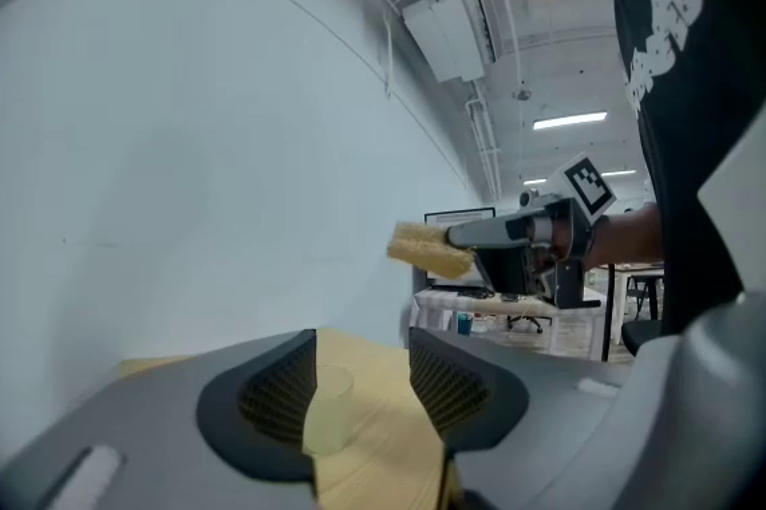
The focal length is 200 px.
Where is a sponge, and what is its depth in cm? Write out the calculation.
Location: (422, 246)
Edge pixels: (394, 234), (471, 265)
Size in the image = √((471 - 394)² + (265 - 234)²) = 83 px
Actual size ≈ 8.4 cm
Distance from the camera = focal length · actual size / size in the image = 200 · 8.4 / 83 = 20.2 cm
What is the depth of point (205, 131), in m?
0.416
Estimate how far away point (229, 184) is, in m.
0.474
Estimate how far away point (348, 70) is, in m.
0.906
